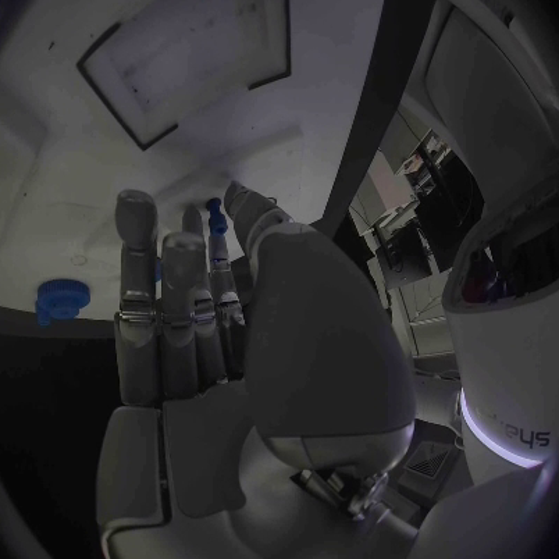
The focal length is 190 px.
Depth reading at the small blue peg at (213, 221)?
approximately 12 cm
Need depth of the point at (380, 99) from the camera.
approximately 11 cm
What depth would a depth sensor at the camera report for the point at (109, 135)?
approximately 5 cm
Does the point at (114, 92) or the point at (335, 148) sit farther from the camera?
the point at (335, 148)
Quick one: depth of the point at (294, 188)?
approximately 16 cm
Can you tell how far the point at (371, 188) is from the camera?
approximately 129 cm
